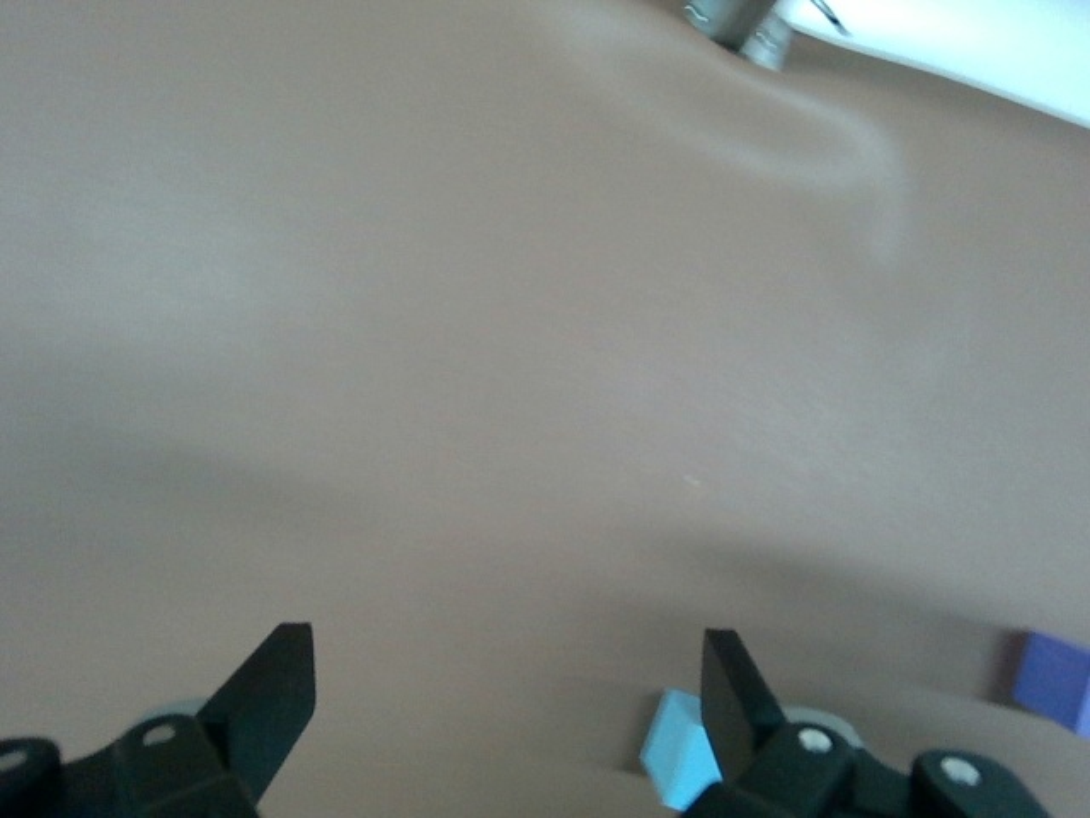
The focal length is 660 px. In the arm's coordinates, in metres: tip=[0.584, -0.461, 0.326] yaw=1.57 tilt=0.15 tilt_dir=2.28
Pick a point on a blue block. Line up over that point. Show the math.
Blue block: at (680, 750)
Where the gripper would land: (488, 504)
Gap right in the image: about 0.127 m
Gap up in the image: about -0.168 m
Image right, in the arm's axes = (cos(yaw), sin(yaw)) = (cos(1.57), sin(1.57)) = (0.001, 1.000)
Image up, in the arm's axes = (-sin(yaw), cos(yaw)) = (-1.000, 0.001)
Move = gap right * image right + gap up * image up = 0.127 * (0.001, 1.000) + (-0.168) * (-1.000, 0.001) = (0.168, 0.127) m
Target = tip + move = (0.584, -0.461) + (0.168, 0.127) = (0.752, -0.334) m
Distance to move = sqrt(0.168^2 + 0.127^2) = 0.211 m
Lined up before moving (within 0.02 m)? 0.211 >= 0.02, so no
